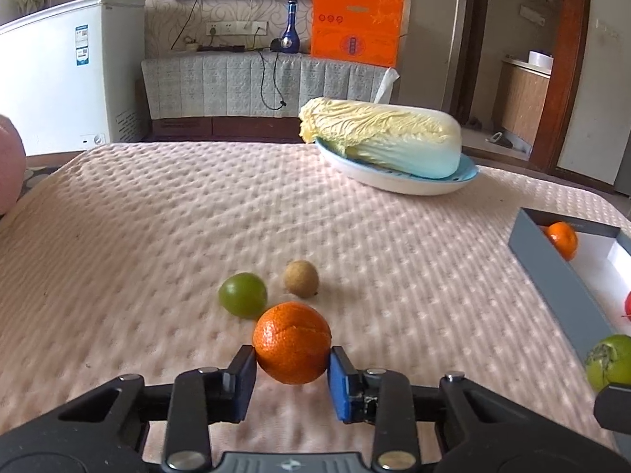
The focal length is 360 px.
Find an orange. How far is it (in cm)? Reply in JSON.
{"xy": [292, 334], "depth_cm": 14.4}
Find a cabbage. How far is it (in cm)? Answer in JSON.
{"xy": [416, 141], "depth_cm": 36.2}
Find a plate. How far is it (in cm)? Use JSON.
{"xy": [387, 179], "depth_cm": 34.1}
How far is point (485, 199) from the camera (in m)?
0.386
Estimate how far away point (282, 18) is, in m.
1.612
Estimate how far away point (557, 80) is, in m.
1.769
